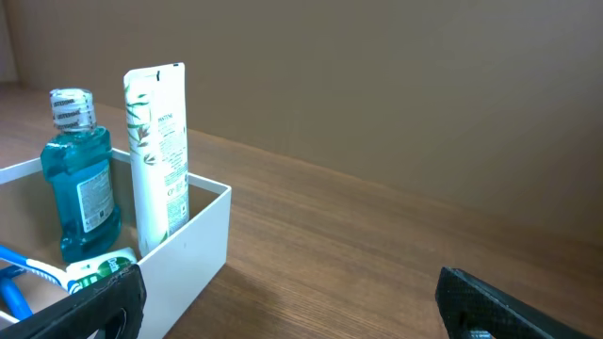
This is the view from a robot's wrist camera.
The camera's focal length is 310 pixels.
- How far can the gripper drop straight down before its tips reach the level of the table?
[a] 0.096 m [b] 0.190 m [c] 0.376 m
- [b]
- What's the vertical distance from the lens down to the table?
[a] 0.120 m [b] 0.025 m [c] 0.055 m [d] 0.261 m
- [d]
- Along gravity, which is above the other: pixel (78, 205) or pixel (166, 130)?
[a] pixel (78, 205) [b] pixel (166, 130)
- [b]
